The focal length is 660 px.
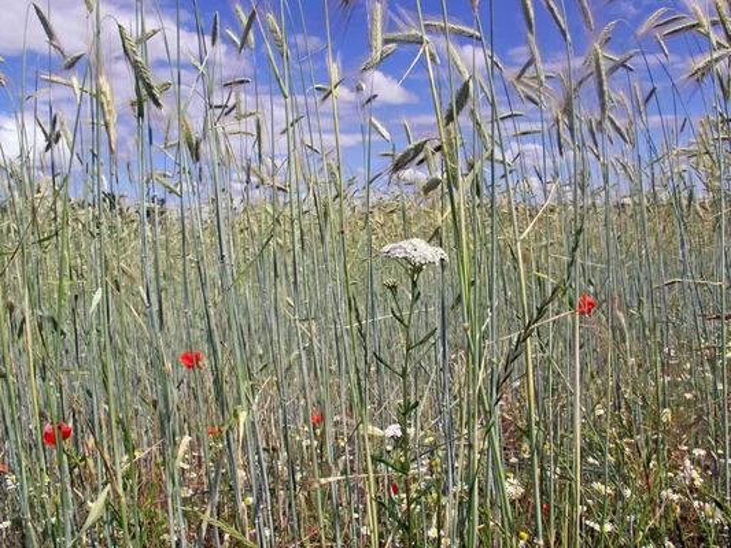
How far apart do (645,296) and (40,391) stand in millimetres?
2124

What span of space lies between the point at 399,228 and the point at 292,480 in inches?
91.0

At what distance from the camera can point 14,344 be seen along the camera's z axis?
1.38m

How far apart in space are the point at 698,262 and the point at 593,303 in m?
1.04

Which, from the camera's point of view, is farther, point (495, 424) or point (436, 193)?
point (436, 193)

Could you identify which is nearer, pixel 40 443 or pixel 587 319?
pixel 40 443

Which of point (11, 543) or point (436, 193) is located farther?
point (436, 193)

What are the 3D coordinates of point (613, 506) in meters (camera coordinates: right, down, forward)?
(0.64, 0.60, 1.69)

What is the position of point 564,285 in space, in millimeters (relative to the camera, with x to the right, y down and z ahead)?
(293, 17, 966)

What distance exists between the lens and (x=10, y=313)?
4.32ft

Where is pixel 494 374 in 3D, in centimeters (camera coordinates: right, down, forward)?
(21, 16, 106)

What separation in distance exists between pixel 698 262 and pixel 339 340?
4.71ft

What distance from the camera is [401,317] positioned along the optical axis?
44.1 inches

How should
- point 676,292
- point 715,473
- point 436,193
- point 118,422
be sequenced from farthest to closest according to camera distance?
point 676,292, point 436,193, point 715,473, point 118,422

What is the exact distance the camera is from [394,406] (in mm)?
2014

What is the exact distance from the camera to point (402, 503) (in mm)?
1530

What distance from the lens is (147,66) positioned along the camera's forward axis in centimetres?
99

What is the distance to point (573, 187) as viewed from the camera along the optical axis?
121 centimetres

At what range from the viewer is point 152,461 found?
169 centimetres

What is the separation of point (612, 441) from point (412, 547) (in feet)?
2.71

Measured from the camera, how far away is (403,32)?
111 cm

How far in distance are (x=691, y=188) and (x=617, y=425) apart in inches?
40.4

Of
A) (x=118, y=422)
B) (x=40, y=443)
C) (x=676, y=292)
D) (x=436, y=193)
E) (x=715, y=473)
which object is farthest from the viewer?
(x=676, y=292)
